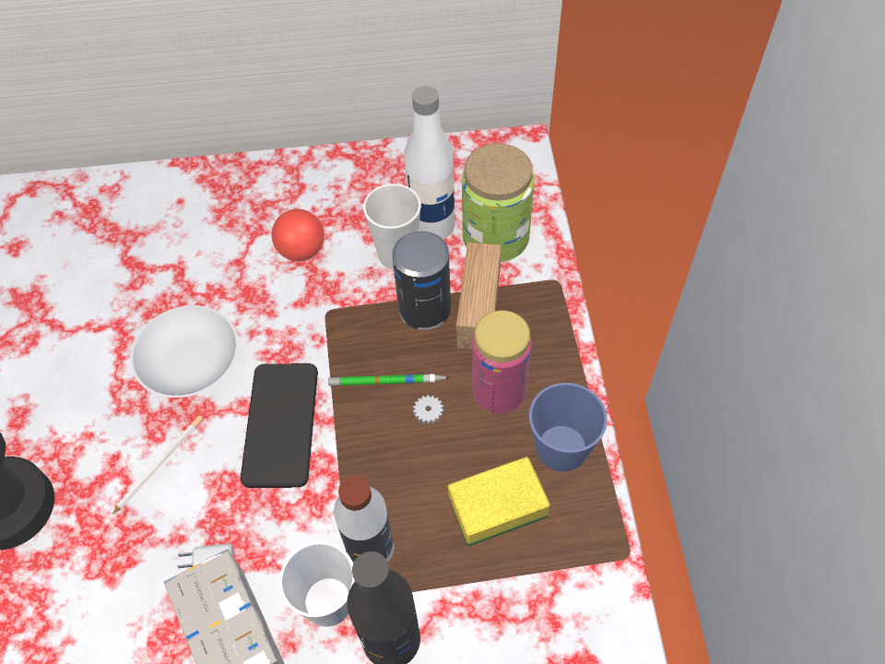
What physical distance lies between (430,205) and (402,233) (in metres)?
0.06

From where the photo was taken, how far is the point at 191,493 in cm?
103.0

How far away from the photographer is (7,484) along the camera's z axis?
3.158 feet

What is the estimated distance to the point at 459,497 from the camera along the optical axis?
3.218 ft

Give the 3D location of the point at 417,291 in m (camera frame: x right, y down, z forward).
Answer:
(-0.030, -0.047, 1.062)

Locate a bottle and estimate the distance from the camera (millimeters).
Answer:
(362, 519), 871 millimeters

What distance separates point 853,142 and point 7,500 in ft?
3.33

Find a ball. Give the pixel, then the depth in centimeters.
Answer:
(298, 235), 114.7 centimeters

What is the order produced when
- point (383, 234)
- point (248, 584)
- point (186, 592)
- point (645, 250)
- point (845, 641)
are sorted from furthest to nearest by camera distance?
point (645, 250)
point (845, 641)
point (383, 234)
point (248, 584)
point (186, 592)

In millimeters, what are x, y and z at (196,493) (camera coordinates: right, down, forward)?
(-278, 183, 1030)

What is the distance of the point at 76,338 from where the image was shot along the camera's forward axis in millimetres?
1145

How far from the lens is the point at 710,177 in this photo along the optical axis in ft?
8.18

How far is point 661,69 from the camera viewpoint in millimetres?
2722

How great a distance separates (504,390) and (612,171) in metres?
1.63

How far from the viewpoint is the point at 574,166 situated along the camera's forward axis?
2.53m

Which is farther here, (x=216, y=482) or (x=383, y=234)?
(x=383, y=234)

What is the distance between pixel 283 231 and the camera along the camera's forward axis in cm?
114.9

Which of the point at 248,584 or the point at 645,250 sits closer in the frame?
the point at 248,584

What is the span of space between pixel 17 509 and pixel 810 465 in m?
1.00
